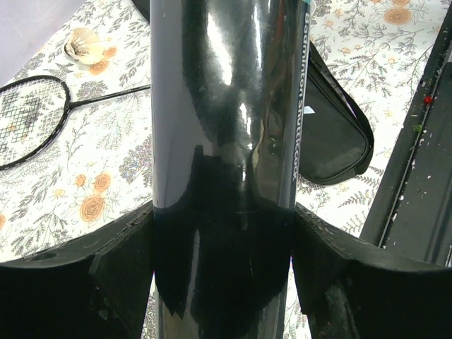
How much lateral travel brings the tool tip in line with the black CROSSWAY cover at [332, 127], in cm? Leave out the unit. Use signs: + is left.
-14
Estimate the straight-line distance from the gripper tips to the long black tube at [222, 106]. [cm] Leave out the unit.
7
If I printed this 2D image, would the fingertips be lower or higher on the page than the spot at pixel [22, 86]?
Lower.
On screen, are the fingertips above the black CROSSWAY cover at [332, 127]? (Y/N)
N.
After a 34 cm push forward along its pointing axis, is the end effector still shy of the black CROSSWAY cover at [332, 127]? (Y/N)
N.
